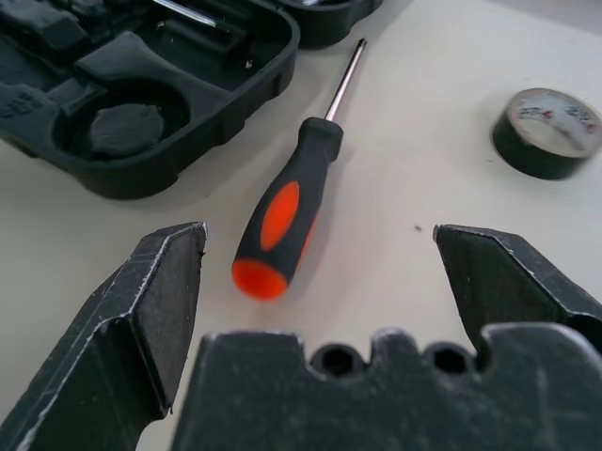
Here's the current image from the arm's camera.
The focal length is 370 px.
I'm trying to tell which is farther from the camera, pixel (x=178, y=364) or the black-and-orange screwdriver at (x=296, y=202).
=> the black-and-orange screwdriver at (x=296, y=202)
Pixel (x=254, y=412) vs pixel (x=354, y=305), which is nearer the lens?
=> pixel (x=254, y=412)
How far are pixel (x=254, y=412) and pixel (x=281, y=124) from each other?
=> 0.185 m
How far from the camera would you say pixel (x=337, y=278) is?
=> 0.162 m
What's the extra depth of pixel (x=199, y=182) beyond pixel (x=342, y=436)?
=> 0.145 m
Please tell me the depth of pixel (x=281, y=124) as seen from the camera.
=> 0.212 m
